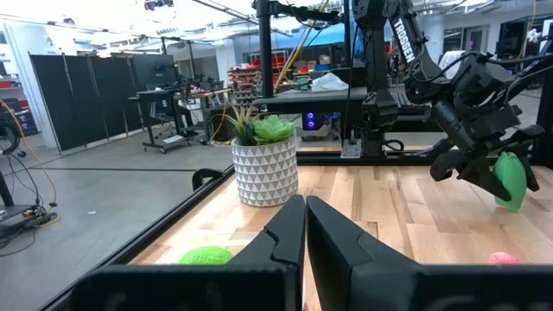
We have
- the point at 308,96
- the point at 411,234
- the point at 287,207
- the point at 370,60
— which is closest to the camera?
the point at 287,207

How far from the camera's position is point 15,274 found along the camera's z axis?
1784 mm

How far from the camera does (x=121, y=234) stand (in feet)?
6.928

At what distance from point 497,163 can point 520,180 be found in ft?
0.128

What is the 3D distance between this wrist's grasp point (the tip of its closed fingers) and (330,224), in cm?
3.1

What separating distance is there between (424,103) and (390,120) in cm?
13.2

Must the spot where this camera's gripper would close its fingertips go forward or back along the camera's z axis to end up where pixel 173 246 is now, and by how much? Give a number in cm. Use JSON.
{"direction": "forward", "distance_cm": 34.7}

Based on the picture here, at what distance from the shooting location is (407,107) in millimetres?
951

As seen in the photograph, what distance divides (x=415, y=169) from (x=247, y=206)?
405 mm

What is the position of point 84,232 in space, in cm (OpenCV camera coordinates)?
(-153.5, 58.8, 218.3)

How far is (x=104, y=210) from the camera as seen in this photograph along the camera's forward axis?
253.2cm

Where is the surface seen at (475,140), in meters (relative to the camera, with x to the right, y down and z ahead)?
(0.328, -0.030, 0.463)

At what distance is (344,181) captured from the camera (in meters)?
0.643

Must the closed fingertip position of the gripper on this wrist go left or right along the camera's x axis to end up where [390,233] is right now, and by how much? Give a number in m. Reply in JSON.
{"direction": "right", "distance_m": 0.164}

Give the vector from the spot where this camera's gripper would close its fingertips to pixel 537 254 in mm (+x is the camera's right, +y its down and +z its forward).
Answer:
(323, 105, 247)

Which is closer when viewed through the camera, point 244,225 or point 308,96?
point 244,225

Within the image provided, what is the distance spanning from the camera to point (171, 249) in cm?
44.8

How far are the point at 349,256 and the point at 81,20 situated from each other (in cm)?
613.3

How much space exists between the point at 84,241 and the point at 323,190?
2.207 m

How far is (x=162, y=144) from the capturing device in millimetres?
4116

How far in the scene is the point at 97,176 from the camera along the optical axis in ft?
11.335

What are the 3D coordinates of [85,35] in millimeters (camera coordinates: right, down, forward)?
(-3345, -2111, 4772)

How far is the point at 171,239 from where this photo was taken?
0.479m

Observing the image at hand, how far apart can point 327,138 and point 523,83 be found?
2.954m

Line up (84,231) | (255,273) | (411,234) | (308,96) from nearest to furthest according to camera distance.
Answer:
(255,273) < (411,234) < (308,96) < (84,231)

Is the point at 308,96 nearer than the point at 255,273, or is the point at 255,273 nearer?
the point at 255,273

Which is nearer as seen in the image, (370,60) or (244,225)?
(244,225)
